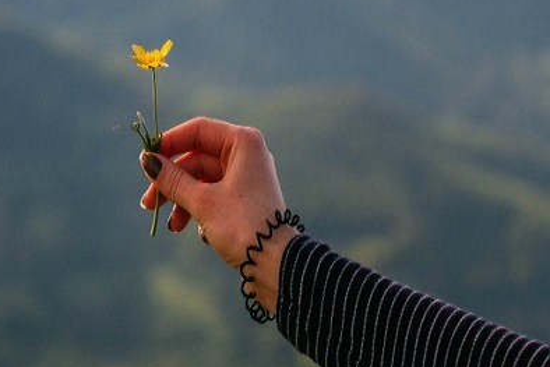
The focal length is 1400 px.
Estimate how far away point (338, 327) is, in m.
0.826
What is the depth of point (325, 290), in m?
0.825
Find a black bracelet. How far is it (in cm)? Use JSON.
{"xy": [250, 261], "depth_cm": 85.1}
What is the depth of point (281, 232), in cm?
84.9
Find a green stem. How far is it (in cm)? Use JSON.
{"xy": [157, 138], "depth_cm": 89.8}
